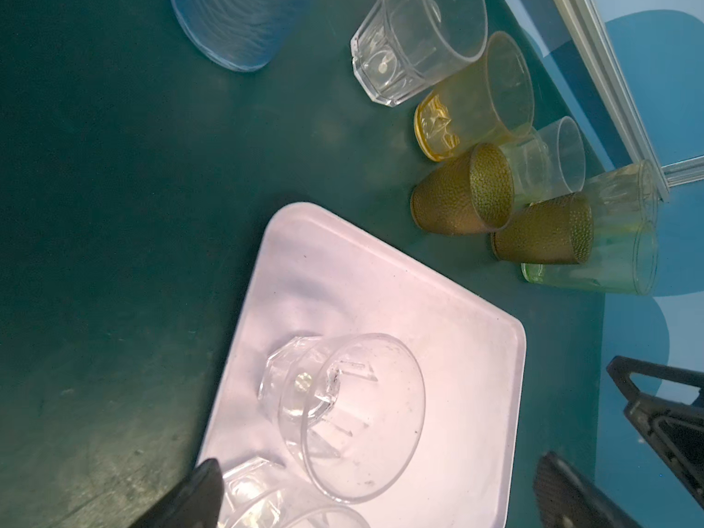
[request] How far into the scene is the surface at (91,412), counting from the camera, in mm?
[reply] 171
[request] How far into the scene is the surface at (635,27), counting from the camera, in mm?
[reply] 461
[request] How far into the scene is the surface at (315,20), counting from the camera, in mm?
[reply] 270
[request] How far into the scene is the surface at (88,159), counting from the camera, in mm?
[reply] 182
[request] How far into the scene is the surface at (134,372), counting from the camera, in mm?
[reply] 183
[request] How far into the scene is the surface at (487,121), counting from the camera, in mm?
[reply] 265
